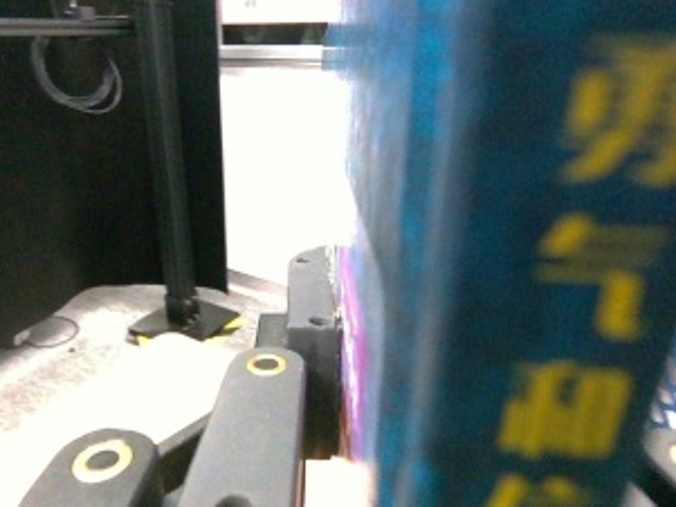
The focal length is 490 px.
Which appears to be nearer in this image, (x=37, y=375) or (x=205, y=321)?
(x=37, y=375)

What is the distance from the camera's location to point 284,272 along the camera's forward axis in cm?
193.7

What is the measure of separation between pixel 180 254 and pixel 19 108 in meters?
0.655

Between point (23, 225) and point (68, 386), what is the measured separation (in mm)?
527

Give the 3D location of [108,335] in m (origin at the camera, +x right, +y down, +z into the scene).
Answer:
(-0.853, 0.305, 1.759)

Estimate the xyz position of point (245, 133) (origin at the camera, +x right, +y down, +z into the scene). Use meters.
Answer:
(-0.338, -0.439, 1.764)

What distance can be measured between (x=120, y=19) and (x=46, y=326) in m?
1.153

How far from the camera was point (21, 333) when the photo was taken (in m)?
1.586

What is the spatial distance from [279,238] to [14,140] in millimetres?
926

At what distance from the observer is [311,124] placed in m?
1.635

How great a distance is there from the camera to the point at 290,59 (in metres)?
1.563

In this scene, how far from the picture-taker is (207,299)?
1982 millimetres

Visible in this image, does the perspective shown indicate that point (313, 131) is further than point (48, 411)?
Yes

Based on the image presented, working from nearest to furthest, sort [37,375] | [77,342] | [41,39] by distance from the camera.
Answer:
[41,39] < [37,375] < [77,342]

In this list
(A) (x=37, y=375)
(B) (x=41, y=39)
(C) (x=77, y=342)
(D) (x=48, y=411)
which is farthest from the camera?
(C) (x=77, y=342)

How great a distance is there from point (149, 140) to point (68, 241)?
456 millimetres

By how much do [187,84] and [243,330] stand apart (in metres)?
0.878

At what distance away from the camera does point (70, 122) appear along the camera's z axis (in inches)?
57.60

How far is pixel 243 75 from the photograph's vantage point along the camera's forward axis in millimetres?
1676

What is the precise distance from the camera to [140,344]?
1707 mm

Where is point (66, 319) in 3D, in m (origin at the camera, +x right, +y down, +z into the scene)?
(-1.057, 0.258, 1.827)

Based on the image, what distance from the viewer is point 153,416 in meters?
0.575

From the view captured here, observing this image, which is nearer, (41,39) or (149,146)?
(41,39)
